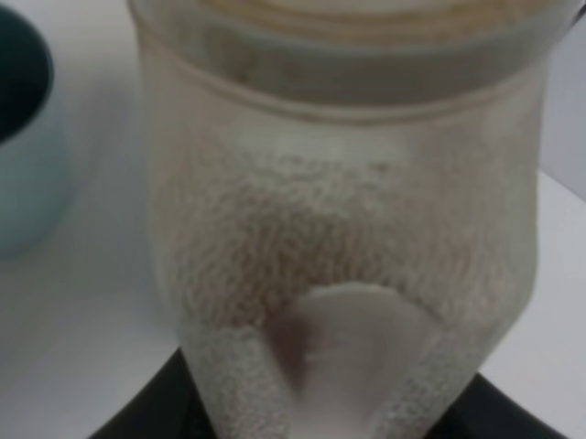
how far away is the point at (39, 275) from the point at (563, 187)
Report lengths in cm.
34.5cm

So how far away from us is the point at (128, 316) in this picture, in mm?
266mm

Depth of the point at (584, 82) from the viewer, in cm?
34.5cm

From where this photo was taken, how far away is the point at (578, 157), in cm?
38.3cm

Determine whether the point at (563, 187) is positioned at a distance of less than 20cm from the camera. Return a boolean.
false

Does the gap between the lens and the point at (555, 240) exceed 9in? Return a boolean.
true

